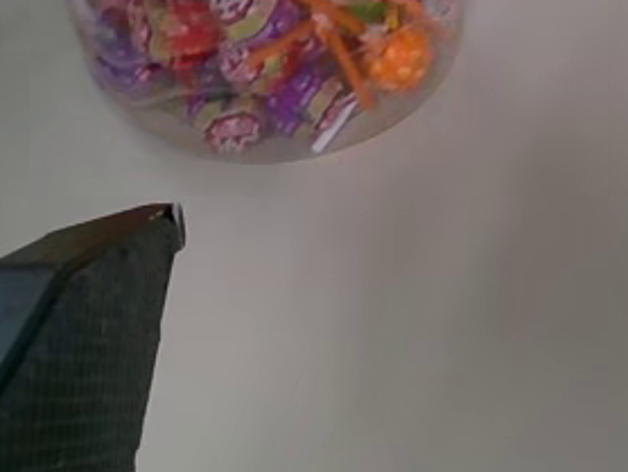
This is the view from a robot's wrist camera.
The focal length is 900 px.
Input: What depth would a depth sensor at the camera report for pixel x=333, y=150? Answer in a sentence.
Output: The depth of pixel x=333, y=150 is 0.270m.
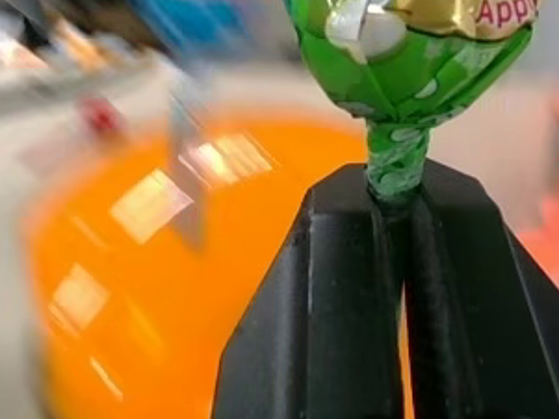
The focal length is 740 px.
Input: What depth would a depth sensor at the camera report for pixel x=517, y=21? Answer in a sentence.
Output: The depth of pixel x=517, y=21 is 0.075m.
